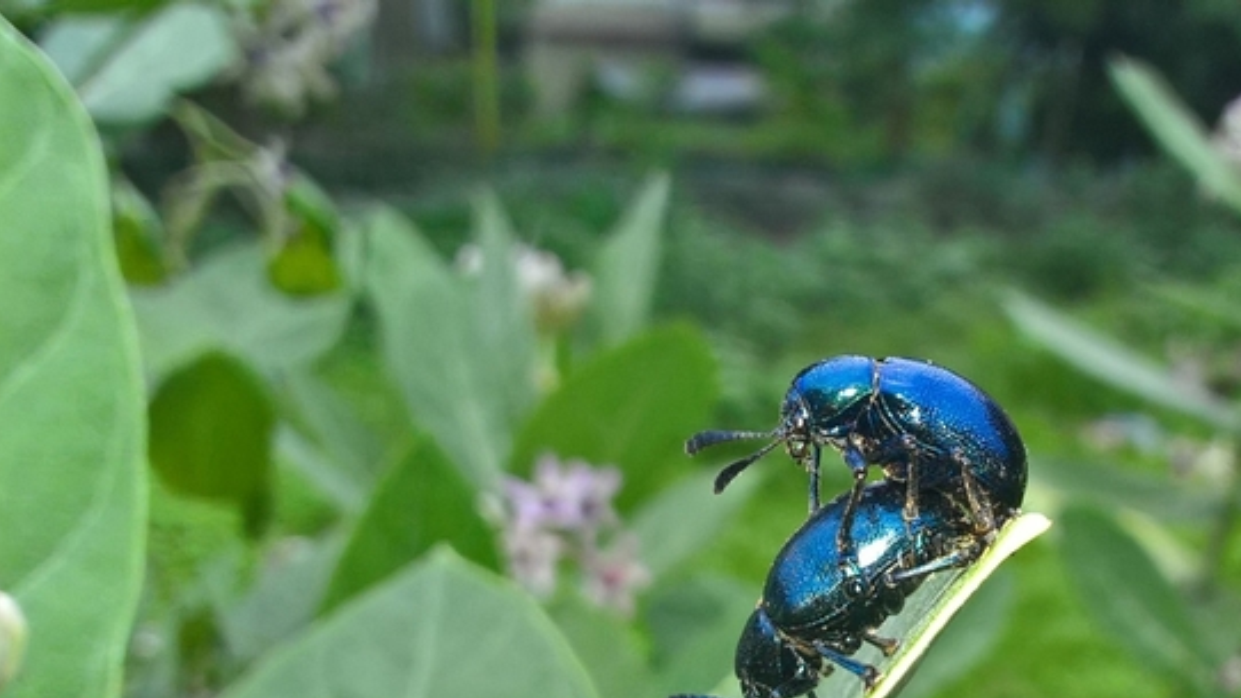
Where along the depth axis is the spot at 891,525, counting from the camera?

0.087 m

Less than 0.074 m from the camera: is that where the spot at 8,442 is? (yes/no)

no

What's the depth to the mating beetle pair?

0.087 m

